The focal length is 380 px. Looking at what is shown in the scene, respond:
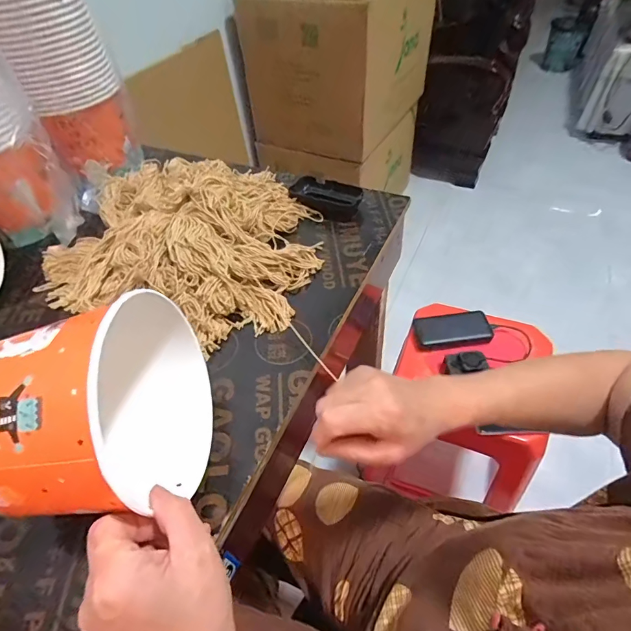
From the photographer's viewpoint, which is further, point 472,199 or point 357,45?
point 472,199

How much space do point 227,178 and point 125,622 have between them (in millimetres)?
519

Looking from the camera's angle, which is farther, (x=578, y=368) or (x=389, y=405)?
(x=578, y=368)

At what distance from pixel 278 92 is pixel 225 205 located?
0.943 m

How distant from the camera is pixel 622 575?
20.9 cm

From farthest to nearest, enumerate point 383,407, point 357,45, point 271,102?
point 271,102
point 357,45
point 383,407

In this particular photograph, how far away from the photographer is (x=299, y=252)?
0.496 m

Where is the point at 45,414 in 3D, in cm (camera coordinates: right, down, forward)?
(-15.9, 5.8, 22.5)

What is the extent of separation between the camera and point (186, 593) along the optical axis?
8.53 inches

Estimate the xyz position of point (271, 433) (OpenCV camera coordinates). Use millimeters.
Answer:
(-41, 110, 358)

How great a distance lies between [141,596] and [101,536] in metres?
0.044

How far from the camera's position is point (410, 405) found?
315mm

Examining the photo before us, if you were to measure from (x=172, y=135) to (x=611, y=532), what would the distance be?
1.658 m

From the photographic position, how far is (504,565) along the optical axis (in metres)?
0.270

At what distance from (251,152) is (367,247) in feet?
3.827

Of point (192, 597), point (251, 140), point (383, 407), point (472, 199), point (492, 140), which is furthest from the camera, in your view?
point (492, 140)

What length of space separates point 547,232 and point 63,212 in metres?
2.140

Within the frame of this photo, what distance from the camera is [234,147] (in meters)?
1.507

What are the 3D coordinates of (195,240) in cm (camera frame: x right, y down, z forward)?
(-14.1, -8.8, 45.4)

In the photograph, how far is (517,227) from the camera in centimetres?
197.8

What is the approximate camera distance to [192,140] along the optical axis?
59.00 inches

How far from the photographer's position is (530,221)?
6.504 feet

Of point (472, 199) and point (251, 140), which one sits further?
point (472, 199)
